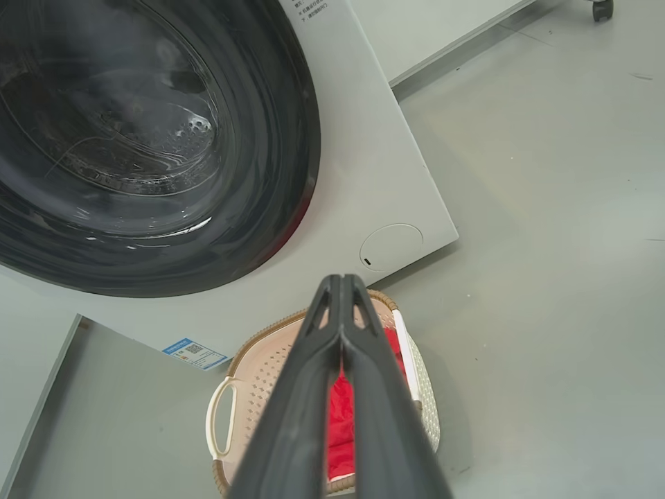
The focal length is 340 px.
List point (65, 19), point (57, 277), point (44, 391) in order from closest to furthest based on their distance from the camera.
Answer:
point (65, 19)
point (57, 277)
point (44, 391)

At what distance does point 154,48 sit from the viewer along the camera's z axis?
379mm

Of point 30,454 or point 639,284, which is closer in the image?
point 639,284

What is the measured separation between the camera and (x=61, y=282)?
1.665 ft

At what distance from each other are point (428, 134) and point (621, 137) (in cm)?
44.1

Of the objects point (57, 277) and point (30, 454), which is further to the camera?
point (30, 454)

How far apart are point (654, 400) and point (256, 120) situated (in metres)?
0.545

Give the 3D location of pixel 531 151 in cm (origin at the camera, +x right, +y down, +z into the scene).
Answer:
(40.2, -19.8, 67.7)

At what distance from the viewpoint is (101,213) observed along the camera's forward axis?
0.504 metres

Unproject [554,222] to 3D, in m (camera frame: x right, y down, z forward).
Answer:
(0.370, -0.045, 0.547)

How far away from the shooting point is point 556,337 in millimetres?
435

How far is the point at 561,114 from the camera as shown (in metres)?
0.693

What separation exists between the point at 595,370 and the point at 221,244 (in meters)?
0.517

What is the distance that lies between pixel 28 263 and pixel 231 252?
0.902ft

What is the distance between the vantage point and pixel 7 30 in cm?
35.3

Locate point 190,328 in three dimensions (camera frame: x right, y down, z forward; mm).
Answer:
(-263, 148, 639)

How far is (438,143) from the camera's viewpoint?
2.869 feet

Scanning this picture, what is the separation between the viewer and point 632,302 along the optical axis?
0.409 m

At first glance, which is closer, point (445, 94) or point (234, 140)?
point (234, 140)

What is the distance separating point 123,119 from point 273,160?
0.644 feet

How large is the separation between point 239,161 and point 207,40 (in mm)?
130

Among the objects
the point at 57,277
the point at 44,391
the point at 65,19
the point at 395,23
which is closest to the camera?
the point at 65,19

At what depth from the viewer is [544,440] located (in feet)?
1.220
